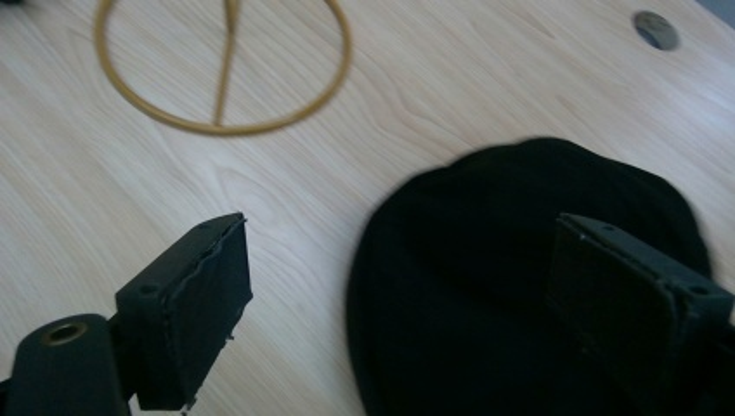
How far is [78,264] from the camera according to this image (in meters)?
0.180

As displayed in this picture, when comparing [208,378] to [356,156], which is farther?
[356,156]

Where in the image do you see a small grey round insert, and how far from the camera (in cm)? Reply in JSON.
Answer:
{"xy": [656, 28], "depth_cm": 35.5}

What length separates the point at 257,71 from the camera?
243 millimetres

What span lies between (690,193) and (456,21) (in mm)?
222

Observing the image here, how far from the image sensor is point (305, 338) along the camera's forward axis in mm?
188

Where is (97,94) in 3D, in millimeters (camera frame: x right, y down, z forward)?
(-155, -65, 215)

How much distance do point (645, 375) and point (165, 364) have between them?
0.083 meters

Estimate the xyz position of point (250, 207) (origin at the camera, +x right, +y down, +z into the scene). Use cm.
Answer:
(-6.4, 0.0, 20.8)

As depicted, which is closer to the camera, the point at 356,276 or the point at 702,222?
the point at 356,276

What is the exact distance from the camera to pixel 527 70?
0.970 ft

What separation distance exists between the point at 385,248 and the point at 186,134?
0.134 metres

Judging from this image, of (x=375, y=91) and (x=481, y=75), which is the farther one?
(x=481, y=75)

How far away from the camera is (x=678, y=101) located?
1.053 feet

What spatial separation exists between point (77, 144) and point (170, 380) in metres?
0.194

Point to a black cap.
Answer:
(520, 278)

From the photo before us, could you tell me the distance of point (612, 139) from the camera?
28.7 cm

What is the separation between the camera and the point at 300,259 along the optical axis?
20.2cm

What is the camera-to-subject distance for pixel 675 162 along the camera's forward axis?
29.2 centimetres
